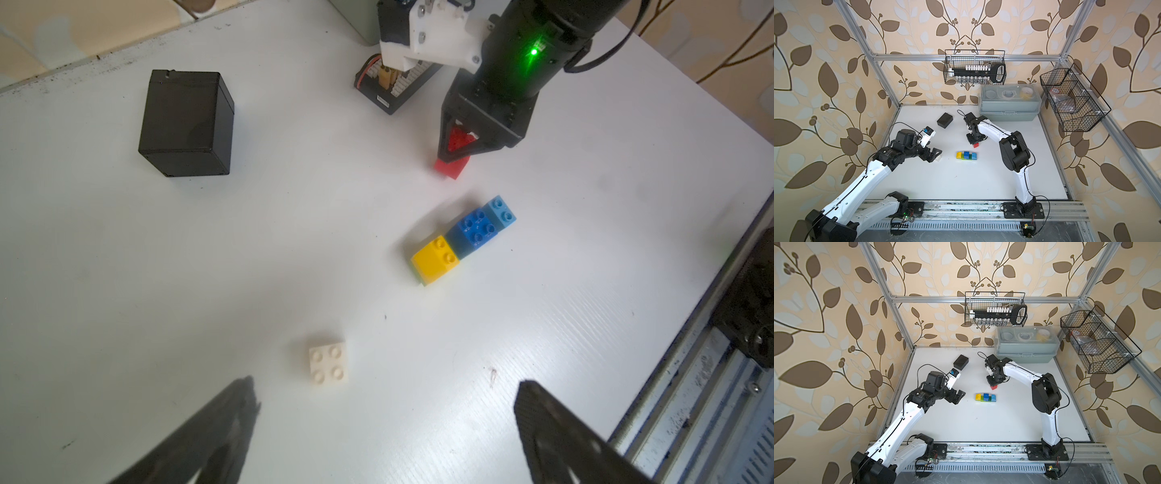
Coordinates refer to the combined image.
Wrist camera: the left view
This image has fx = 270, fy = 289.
fingers to the black rectangular box seen at (185, 122) how far
Report lengths in centimeters.
32.0 cm.
Do you know how far the fingertips are from the light-blue square brick seen at (500, 209) (centimeters)?
23.9 cm from the fingertips.
How far is the yellow square brick seen at (434, 260) from the end effector fingertips (centimeters)?
The yellow square brick seen at (434, 260) is 18.2 cm away.
Between the blue square brick seen at (473, 230) and the cream-white square plastic brick seen at (330, 363), which lies closer to the gripper fingers?
It's the cream-white square plastic brick that's closer.
